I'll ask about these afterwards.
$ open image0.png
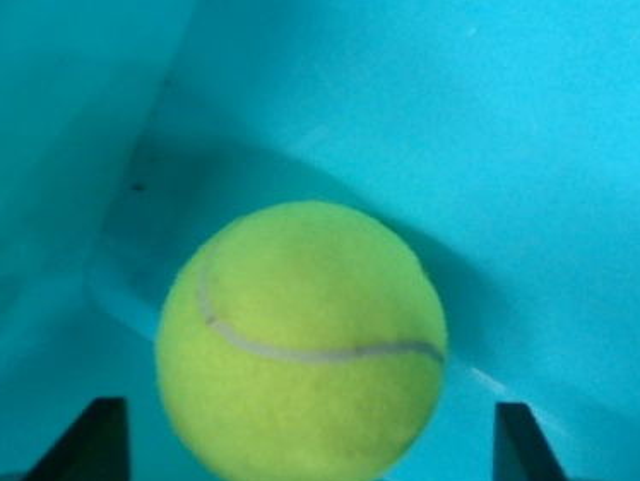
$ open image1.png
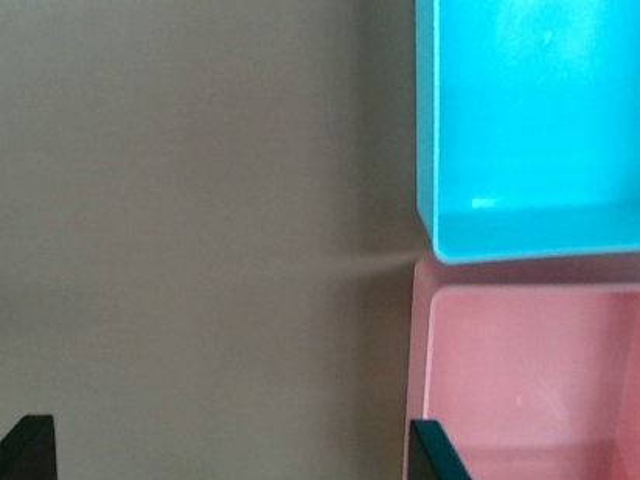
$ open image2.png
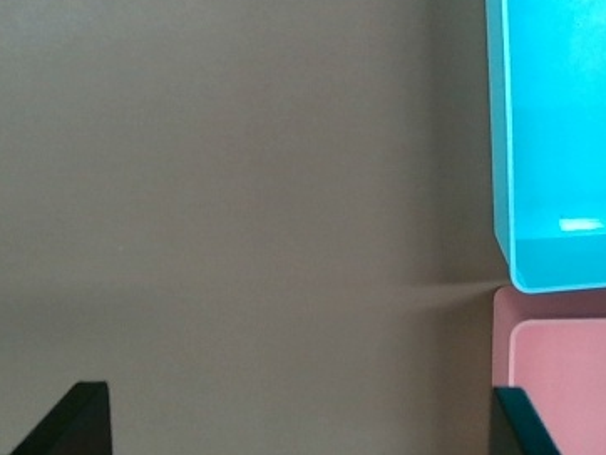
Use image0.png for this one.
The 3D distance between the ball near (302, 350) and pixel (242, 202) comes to 3 inches.
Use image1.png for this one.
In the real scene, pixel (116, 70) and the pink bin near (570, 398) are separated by 20 inches, point to point.
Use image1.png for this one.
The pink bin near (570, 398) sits 24 inches from the camera.
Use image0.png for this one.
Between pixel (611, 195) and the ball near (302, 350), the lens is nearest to the ball near (302, 350).
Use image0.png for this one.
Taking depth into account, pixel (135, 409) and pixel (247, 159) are 4 inches apart.
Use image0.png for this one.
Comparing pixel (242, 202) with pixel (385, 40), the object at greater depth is pixel (242, 202).
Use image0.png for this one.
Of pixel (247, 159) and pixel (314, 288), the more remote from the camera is pixel (247, 159).
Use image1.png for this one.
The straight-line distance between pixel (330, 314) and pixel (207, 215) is 6 inches.
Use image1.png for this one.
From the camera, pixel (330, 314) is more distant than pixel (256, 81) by 4 inches.
